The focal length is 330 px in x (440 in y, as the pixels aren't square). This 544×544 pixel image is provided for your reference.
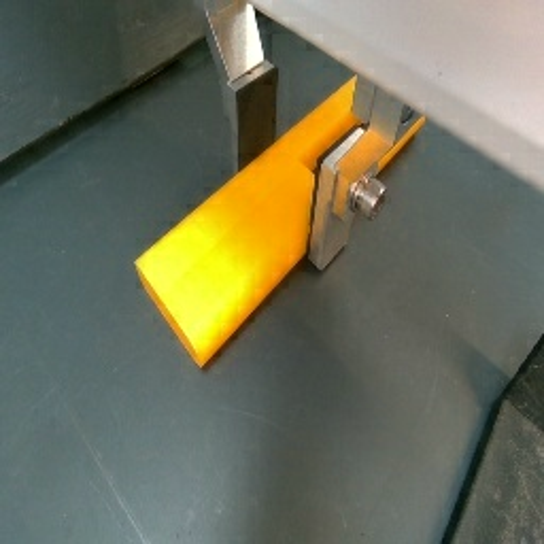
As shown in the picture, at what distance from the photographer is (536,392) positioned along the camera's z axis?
4.19 inches

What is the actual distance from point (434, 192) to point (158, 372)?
0.141m

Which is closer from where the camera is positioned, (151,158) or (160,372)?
(160,372)

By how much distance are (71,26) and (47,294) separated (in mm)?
107

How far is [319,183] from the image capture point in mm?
118

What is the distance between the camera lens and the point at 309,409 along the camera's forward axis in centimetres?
11.5

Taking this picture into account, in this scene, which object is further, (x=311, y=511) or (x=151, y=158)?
(x=151, y=158)

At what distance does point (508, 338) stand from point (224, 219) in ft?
0.389

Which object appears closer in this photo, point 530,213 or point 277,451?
point 277,451

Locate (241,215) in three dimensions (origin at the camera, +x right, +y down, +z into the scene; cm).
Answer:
(-1.0, -1.8, 14.0)

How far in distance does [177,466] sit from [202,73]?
17.1cm

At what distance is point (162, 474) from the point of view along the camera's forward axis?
0.105 metres

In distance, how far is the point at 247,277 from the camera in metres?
0.122

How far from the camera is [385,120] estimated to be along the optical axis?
11.0cm

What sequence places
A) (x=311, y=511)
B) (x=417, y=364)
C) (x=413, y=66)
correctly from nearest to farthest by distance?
(x=413, y=66) < (x=311, y=511) < (x=417, y=364)

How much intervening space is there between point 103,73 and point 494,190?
207 millimetres

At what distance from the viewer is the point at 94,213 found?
0.153 metres

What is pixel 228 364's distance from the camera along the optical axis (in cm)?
12.2

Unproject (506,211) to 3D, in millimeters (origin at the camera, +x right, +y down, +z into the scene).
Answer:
(116, -23, 158)

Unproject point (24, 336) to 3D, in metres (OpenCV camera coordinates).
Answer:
(-0.092, 0.018, 0.125)

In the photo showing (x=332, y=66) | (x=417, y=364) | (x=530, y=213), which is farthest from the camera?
(x=332, y=66)

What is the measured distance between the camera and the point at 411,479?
10.6cm

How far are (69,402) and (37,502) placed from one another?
23 millimetres
